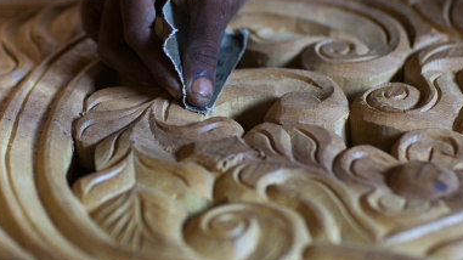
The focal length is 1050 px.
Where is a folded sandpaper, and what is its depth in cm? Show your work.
Pixel: (179, 47)
Edges: (163, 5), (226, 80)
Apparent size = √((226 − 163)² + (80 − 5)²) = 98 px
Real size ≈ 5.5 cm
Depth = focal length × real size ÷ apparent size = 1050 × 5.5 ÷ 98 = 58.9 cm
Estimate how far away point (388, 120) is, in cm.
54.0
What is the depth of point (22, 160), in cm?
52.6
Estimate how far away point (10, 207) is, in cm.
49.4
